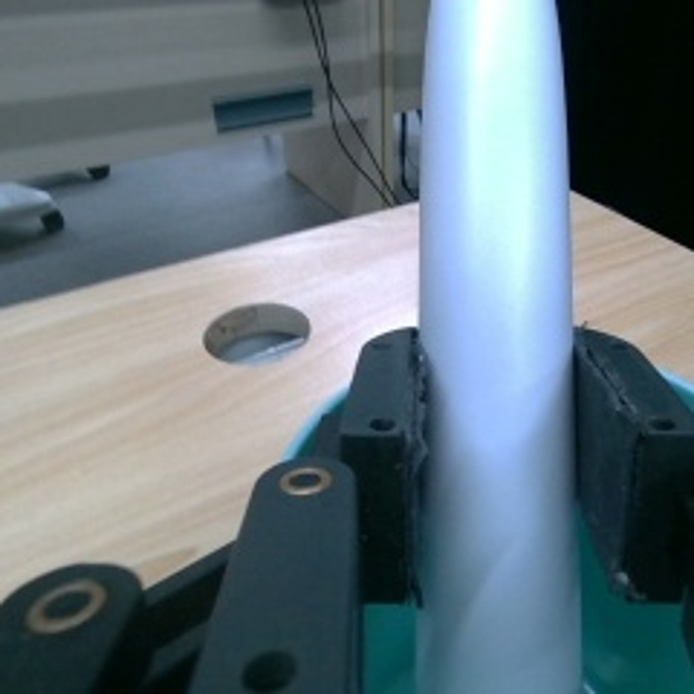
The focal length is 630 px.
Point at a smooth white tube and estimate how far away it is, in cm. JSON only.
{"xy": [498, 634], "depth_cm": 8.6}
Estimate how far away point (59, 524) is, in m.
0.21
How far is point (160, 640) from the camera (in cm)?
6.4
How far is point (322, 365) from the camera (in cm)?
27.8
